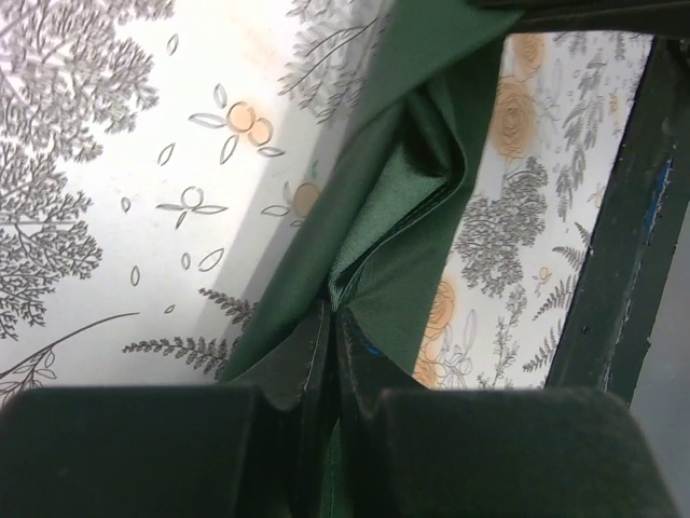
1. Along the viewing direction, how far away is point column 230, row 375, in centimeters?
13.9 cm
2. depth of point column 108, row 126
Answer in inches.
4.7 in
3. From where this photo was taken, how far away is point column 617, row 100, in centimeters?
27.4 cm
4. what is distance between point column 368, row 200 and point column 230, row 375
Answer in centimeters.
7.6 cm
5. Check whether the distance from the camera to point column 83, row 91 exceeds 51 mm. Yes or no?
yes
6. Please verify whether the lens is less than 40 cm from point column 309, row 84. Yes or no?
yes
